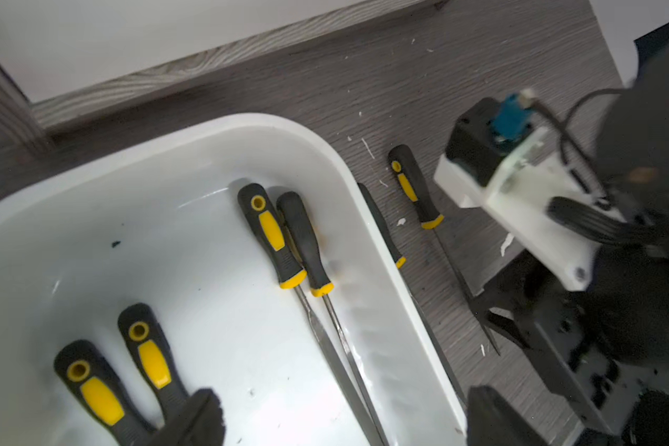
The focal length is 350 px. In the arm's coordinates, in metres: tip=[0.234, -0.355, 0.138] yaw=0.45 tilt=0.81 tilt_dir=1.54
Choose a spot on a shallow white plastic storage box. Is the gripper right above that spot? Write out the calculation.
Shallow white plastic storage box: at (35, 279)
Where the gripper would land: (248, 351)
Error right in the image ≈ -0.097 m
Error up in the image ≈ 0.036 m
Image right, in the arm's axes = (cos(yaw), sin(yaw)) = (cos(0.45), sin(0.45)) = (0.900, 0.435)
Image up, in the arm's axes = (-sin(yaw), cos(yaw)) = (-0.435, 0.900)
Move = error right × image right + error up × image up = -0.097 × (0.900, 0.435) + 0.036 × (-0.435, 0.900) = (-0.103, -0.010) m
Target = tip + move = (0.234, -0.355) + (-0.103, -0.010) = (0.131, -0.365) m
Distance to move = √((-0.103)² + (-0.010)²) = 0.103 m
Lined up (within 0.02 m)? 0.103 ≥ 0.02, so no
